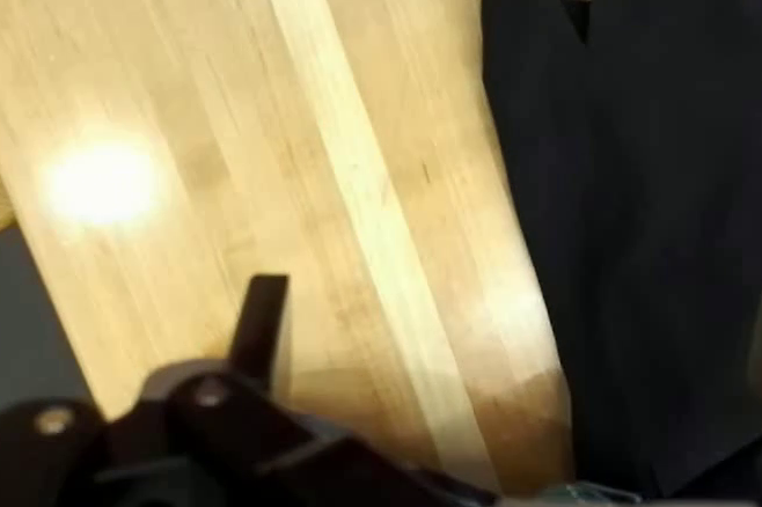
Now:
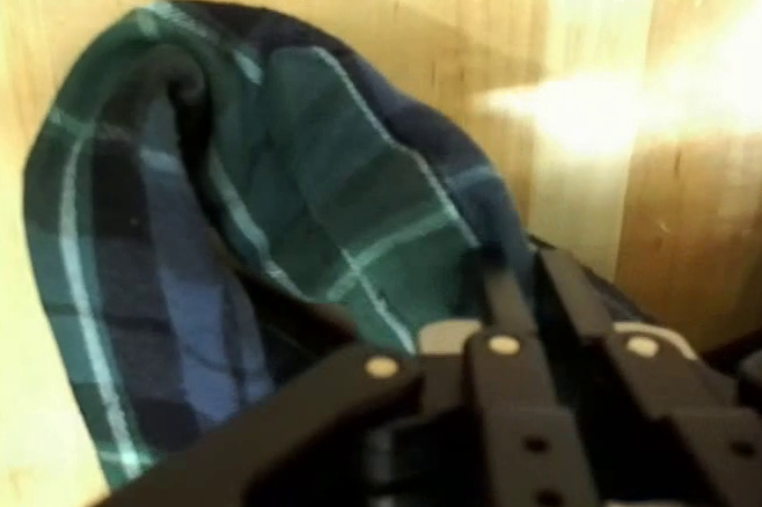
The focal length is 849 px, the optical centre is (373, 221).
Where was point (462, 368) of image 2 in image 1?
on the gripper
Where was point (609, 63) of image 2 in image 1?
[443, 374]
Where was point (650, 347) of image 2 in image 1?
on the gripper
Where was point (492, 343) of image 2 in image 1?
on the gripper
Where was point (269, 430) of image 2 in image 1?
on the gripper
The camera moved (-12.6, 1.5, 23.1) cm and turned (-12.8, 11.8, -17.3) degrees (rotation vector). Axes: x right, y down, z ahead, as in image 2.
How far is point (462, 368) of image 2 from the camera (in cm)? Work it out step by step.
Same point in image 1: it moves with the camera, so can't triangulate
Depth by eye ~ 12.6 cm
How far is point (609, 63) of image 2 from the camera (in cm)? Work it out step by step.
Same point in image 1: (443, 374)
Lens distortion: small
Without the rotation = (443, 374) rotated by (12.8, -11.8, 17.3) degrees = (250, 173)
Shift in x = 250 - 609 = -359 px
Pixels from centre = 250 - 373 = -123 px
Depth = (focal length * move right - pixels from centre * move ahead) / shift = (849 * (-12.6) - (-123) * 23.1) / (-359) = (-10697.4 - (-2841.3)) / (-359) = -7856.1 / (-359) = 21.9 cm
